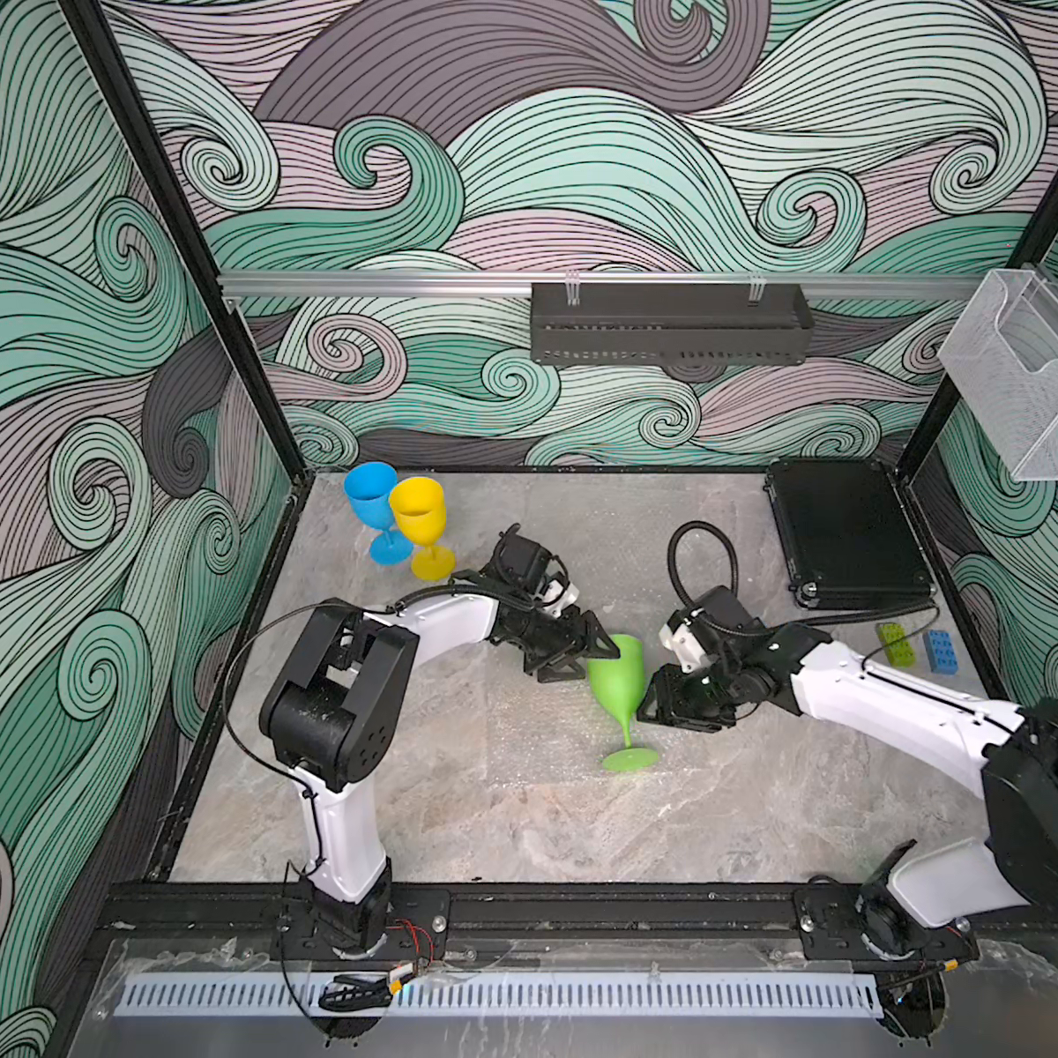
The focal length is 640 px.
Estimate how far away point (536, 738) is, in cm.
89.6
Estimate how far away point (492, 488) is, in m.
1.218
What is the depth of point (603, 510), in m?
1.166
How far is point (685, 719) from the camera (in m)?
0.744
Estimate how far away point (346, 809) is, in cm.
54.7
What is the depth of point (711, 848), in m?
0.809
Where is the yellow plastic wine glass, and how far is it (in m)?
(418, 502), 1.020 m
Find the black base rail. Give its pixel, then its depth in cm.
(626, 910), 76.4 cm
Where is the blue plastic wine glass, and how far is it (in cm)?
(370, 486), 99.2 cm
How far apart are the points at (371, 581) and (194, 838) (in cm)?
42.3
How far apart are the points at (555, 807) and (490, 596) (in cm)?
33.6
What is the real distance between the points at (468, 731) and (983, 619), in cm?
85.1
